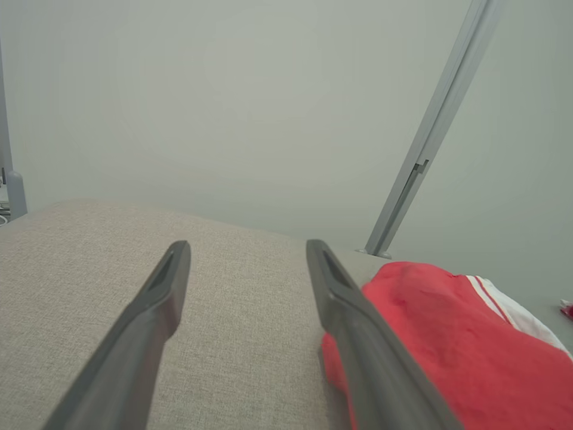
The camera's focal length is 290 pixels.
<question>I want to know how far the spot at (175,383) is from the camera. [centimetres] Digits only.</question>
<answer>20.7</answer>
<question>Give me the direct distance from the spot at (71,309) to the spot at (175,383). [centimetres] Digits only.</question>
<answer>11.8</answer>
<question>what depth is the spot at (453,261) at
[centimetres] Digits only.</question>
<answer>85.9</answer>
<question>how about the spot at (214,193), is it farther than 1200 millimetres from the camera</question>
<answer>No</answer>
